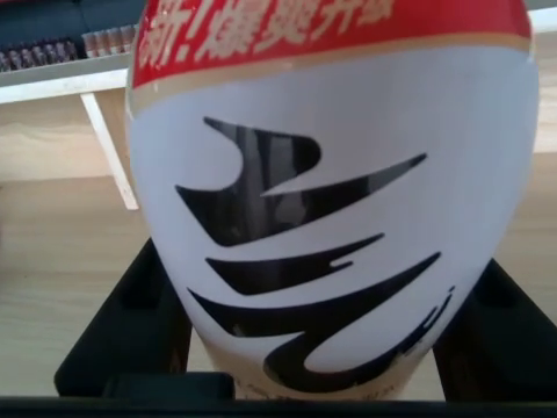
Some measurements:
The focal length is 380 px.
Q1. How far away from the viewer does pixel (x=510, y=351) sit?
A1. 2.7 inches

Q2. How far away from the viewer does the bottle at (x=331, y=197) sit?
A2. 2.3 inches

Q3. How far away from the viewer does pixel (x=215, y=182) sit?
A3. 2.4 inches

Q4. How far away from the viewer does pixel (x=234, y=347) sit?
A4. 3.0 inches

